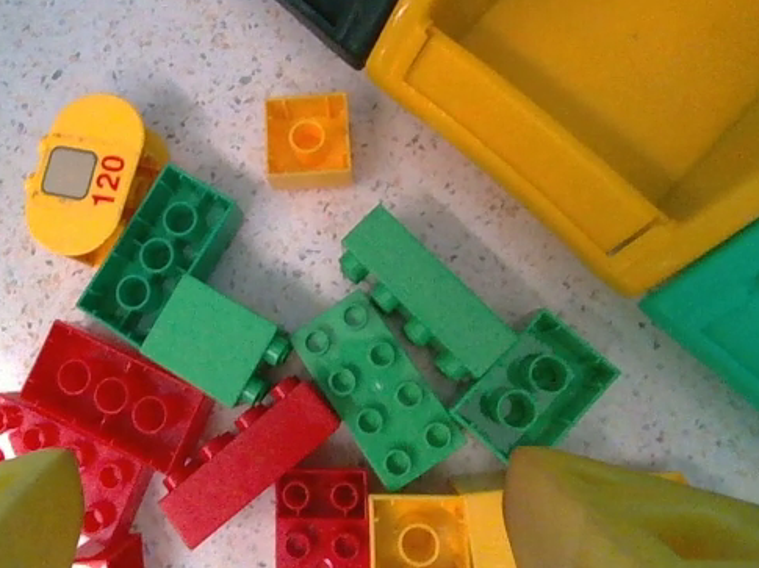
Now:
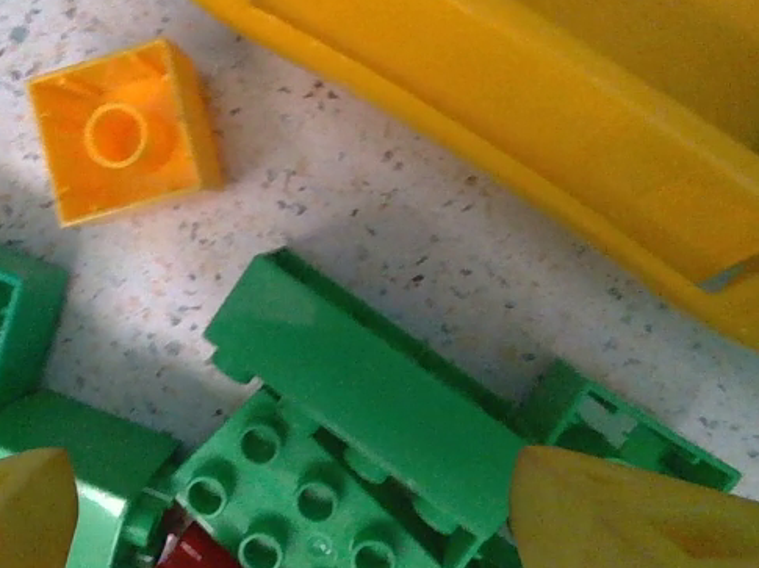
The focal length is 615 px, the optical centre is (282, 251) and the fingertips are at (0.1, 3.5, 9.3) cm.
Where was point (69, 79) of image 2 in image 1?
[287, 102]
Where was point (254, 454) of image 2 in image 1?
[350, 322]
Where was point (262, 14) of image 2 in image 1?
[408, 87]
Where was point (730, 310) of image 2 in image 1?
[618, 269]
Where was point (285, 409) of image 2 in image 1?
[379, 291]
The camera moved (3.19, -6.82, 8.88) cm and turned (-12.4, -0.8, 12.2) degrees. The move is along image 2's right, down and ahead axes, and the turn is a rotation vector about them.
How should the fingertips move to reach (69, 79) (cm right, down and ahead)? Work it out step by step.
Match in image 1: (287, 102)
Lens distortion: small
Corrected for the turn = (287, 102) rotated by (12.4, 0.8, -12.2) degrees = (247, -46)
Parallax in x = 247 - 69 = 178 px
Pixels from centre = 247 - 282 = -35 px
Depth = (focal length * move right - pixels from centre * move ahead) / parallax = (615 * 3.19 - (-35) * 8.88) / 178 = (1961.85 - (-310.8)) / 178 = 2272.65 / 178 = 12.8 cm
Right of the camera = (x - centre x) * depth / focal length = (69 - 282) * 12.8 / 615 = -4.4 cm
Down from the camera = (y - centre y) * depth / focal length = (79 - 251) * 12.8 / 615 = -3.6 cm
From the fingertips = (right, down, depth) - fingertips = (-4.4, -3.6, 12.8) - (0.1, 3.5, 9.3) = (-4.5, -7.1, 3.5) cm
If I closed now, would that point be between the fingertips? no
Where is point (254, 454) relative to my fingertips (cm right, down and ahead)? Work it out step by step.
Match in image 1: (350, 322)
Lens distortion: small
Corrected for the turn = (350, 322) rotated by (12.4, 0.8, -12.2) degrees = (358, 172)
Parallax in y = 172 - 454 = -282 px
Pixels from centre = 172 - 251 = -79 px
Depth = (focal length * move down - pixels from centre * move ahead) / parallax = (615 * (-6.82) - (-79) * 8.88) / (-282) = (-4194.3 - (-701.52)) / (-282) = -3492.78 / (-282) = 12.4 cm
Right of the camera = (x - centre x) * depth / focal length = (254 - 282) * 12.4 / 615 = -0.6 cm
Down from the camera = (y - centre y) * depth / focal length = (454 - 251) * 12.4 / 615 = 4.1 cm
From the fingertips = (right, down, depth) - fingertips = (-0.6, 4.1, 12.4) - (0.1, 3.5, 9.3) = (-0.7, 0.6, 3.1) cm
If I closed now, would that point be between the fingertips? no
